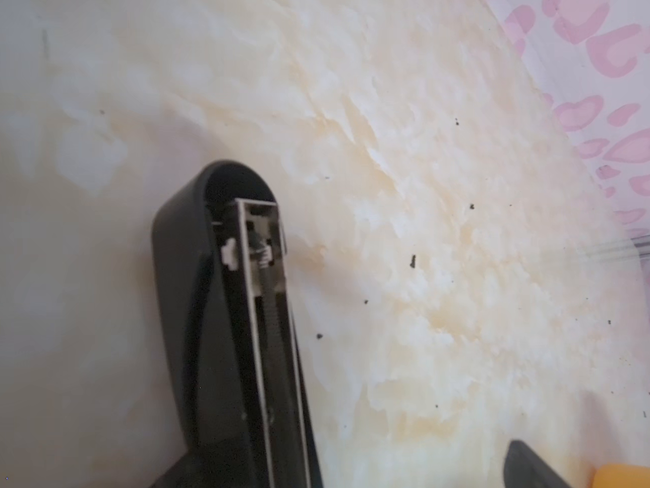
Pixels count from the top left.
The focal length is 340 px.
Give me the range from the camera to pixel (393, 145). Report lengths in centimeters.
18.4 cm
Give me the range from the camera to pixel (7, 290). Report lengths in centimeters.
8.4 cm
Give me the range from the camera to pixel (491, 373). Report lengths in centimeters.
20.2 cm
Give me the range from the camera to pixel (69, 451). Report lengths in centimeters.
8.3 cm
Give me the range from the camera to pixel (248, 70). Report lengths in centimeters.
13.7 cm
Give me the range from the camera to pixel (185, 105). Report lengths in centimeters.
11.9 cm
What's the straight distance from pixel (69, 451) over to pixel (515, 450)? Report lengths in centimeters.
10.9 cm
